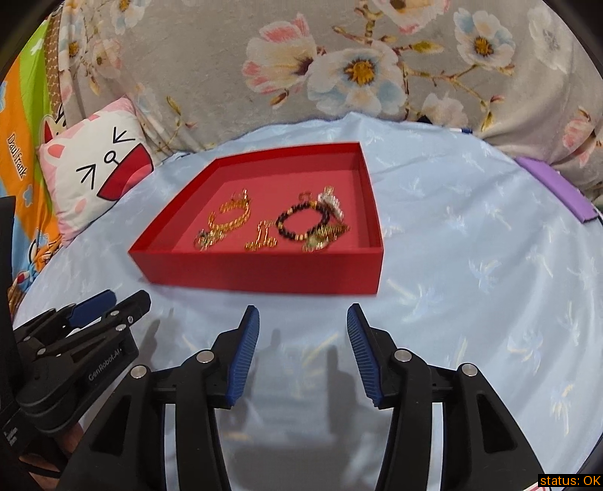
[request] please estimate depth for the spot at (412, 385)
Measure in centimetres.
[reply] 6.1
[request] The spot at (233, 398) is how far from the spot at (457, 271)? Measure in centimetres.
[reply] 20.6
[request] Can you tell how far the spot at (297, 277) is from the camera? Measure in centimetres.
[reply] 17.5
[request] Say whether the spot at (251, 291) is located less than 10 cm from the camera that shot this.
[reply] no
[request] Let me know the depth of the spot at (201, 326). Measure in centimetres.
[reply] 17.9
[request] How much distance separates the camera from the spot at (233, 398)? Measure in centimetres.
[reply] 6.3
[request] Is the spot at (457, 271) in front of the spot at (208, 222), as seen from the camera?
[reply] yes
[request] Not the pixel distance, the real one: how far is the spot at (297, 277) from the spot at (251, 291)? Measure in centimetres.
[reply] 4.9
